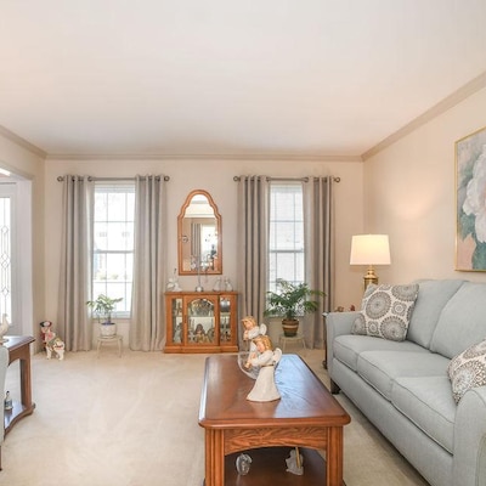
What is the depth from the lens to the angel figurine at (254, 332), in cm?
221.1
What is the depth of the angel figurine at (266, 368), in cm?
207.8
